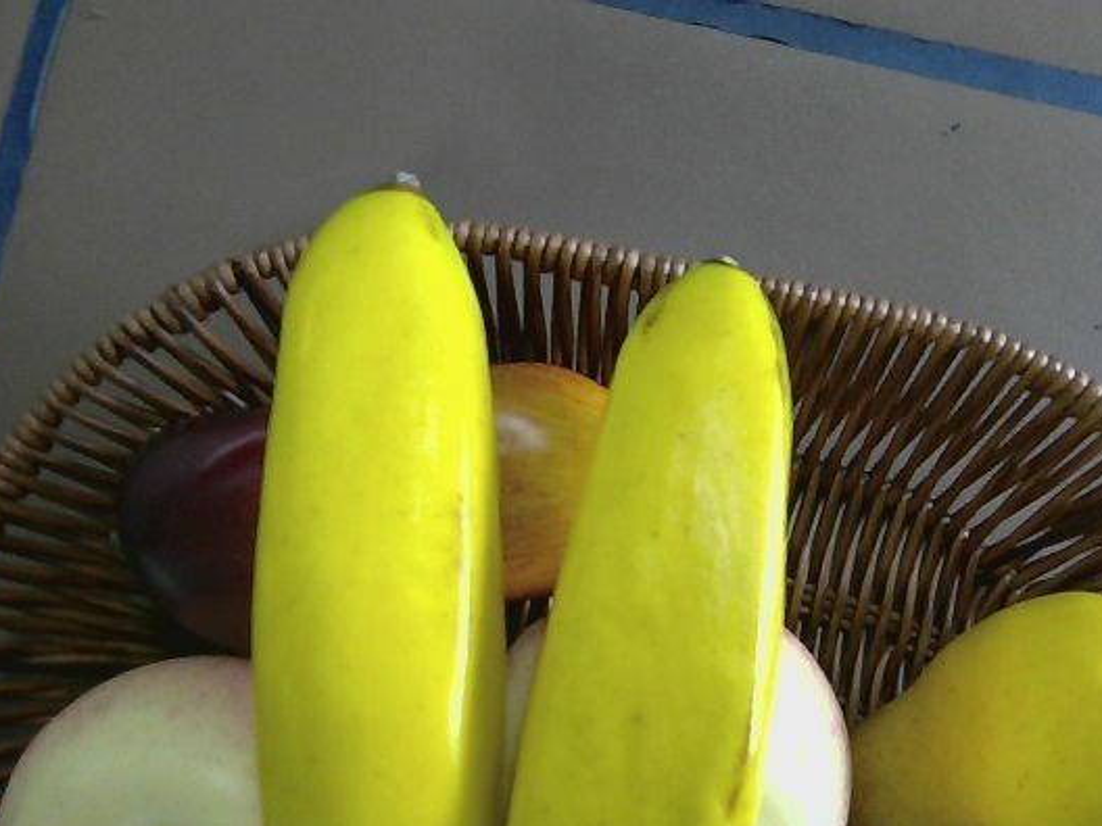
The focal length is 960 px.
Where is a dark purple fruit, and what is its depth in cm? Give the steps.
Position in the image: (188, 499)
Opposite edges: (180, 623), (197, 419)
Span in the image = sqrt((197 - 180)^2 + (623 - 419)^2) = 205 px
Actual span: about 4.3 cm
Distance = focal length * actual span / span in the image = 960 * 4.3 / 205 = 20.1 cm
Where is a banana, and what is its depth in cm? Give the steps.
Position in the image: (635, 793)
Opposite edges: (549, 622), (778, 655)
Span in the image = sqrt((778 - 549)^2 + (655 - 622)^2) = 231 px
Actual span: about 3.7 cm
Distance = focal length * actual span / span in the image = 960 * 3.7 / 231 = 15.4 cm
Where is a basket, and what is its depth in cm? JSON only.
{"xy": [973, 478], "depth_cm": 23.4}
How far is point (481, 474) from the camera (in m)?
0.16
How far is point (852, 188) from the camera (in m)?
0.25
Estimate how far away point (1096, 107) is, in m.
0.25
